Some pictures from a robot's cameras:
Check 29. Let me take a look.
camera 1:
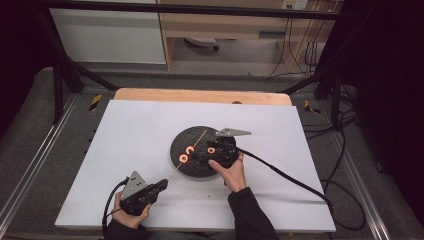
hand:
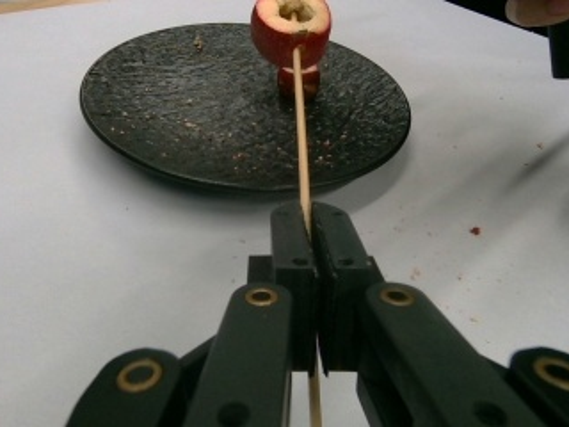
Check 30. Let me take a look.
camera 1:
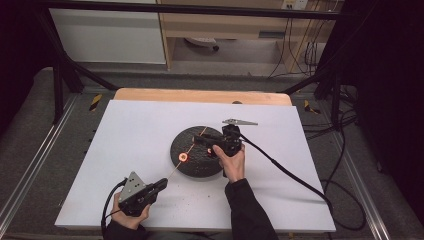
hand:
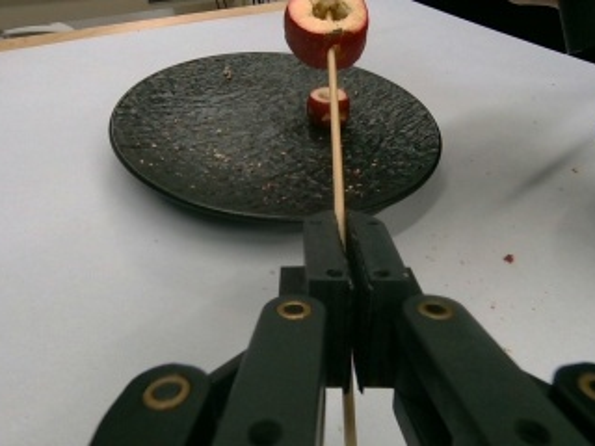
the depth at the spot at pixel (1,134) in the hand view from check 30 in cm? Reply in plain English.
Roughly 26.5 cm from the viewpoint.
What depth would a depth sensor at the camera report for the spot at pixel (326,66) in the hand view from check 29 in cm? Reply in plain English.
It's 29.6 cm away.
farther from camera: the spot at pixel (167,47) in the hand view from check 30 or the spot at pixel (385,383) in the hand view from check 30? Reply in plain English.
The more distant is the spot at pixel (167,47) in the hand view from check 30.
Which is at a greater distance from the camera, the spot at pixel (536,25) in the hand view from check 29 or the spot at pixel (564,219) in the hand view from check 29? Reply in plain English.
The spot at pixel (564,219) in the hand view from check 29, I'd say.
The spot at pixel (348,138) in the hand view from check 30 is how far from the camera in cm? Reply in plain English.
About 27.2 cm.
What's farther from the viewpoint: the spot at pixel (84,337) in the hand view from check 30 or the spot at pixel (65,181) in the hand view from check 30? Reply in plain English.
It would be the spot at pixel (65,181) in the hand view from check 30.
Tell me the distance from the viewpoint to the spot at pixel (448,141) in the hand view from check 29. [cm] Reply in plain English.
The camera is 27.3 cm from the spot at pixel (448,141) in the hand view from check 29.
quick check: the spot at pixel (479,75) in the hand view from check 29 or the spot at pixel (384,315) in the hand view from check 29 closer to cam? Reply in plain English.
The spot at pixel (384,315) in the hand view from check 29 is nearer the lens.
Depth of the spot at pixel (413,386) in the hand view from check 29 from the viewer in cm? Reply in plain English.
It's roughly 5.4 cm from the lens.
